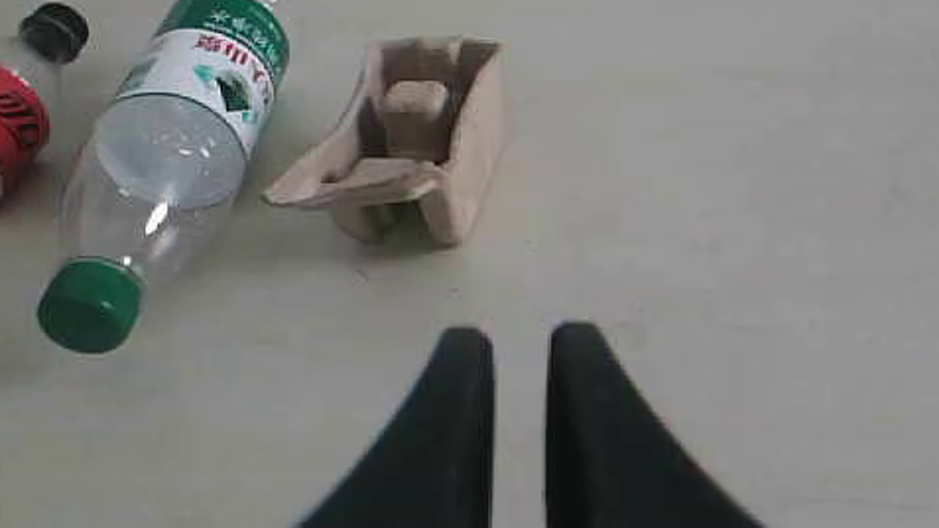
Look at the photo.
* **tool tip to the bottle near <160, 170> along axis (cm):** 25.8
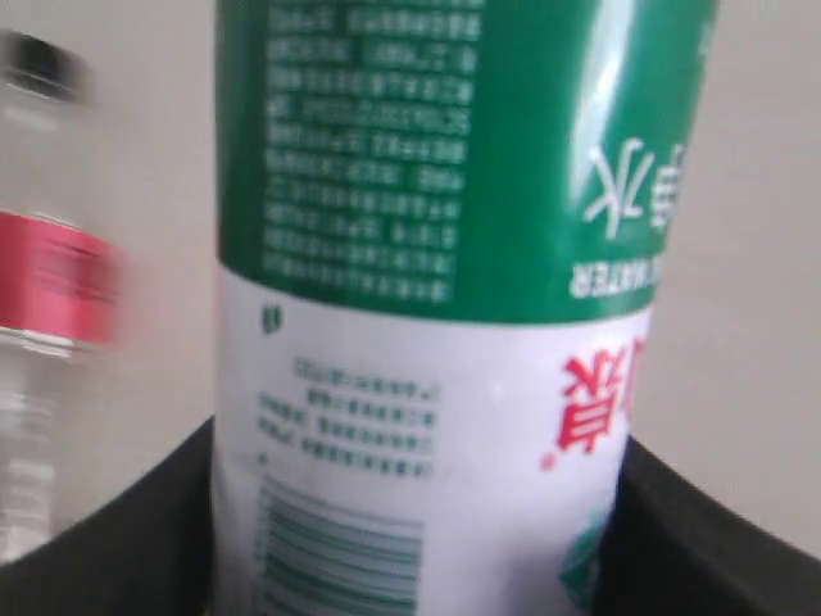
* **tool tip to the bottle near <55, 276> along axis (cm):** 15.1
